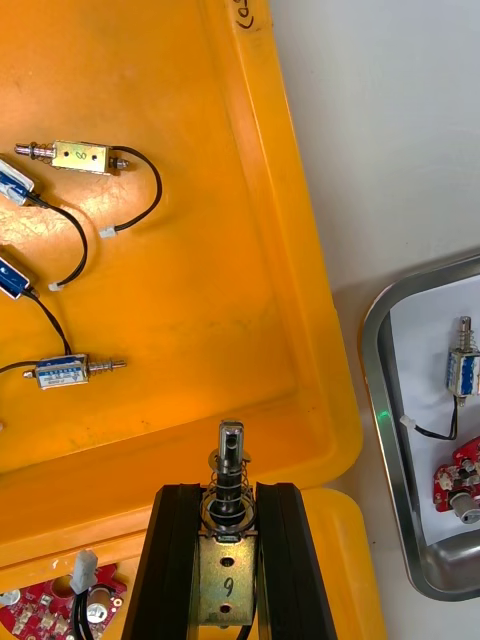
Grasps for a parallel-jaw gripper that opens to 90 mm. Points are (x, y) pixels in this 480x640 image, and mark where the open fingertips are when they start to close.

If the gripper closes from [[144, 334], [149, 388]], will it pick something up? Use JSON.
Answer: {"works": false, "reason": "misses"}

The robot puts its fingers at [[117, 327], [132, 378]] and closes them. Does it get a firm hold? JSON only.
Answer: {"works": false, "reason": "slips"}

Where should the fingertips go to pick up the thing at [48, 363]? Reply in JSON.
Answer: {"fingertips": [[73, 338], [82, 392]]}

